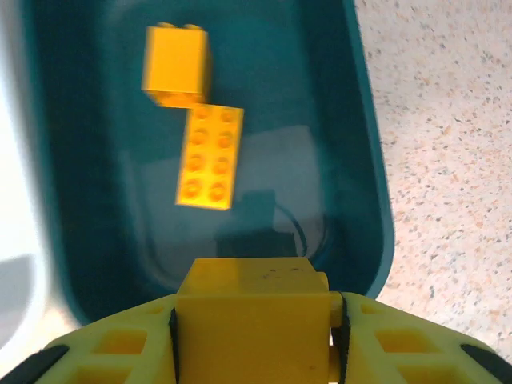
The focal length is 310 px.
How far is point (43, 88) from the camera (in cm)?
15.5
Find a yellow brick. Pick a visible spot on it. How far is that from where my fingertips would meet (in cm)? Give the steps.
Where the fingertips would meet: pixel (261, 311), depth ≈ 9.3 cm
Yellow brick: pixel (214, 126), depth ≈ 19.2 cm
Forward = object depth - fingertip depth = 19.2 - 9.3 = 9.9 cm
Right of the fingertips ≈ -2.8 cm
Down from the fingertips ≈ -7.7 cm
Distance = √(forward² + right² + down²) = √(9.9² + (-2.8)² + (-7.7)²) = 12.9 cm
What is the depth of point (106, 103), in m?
0.21
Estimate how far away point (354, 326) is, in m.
0.07
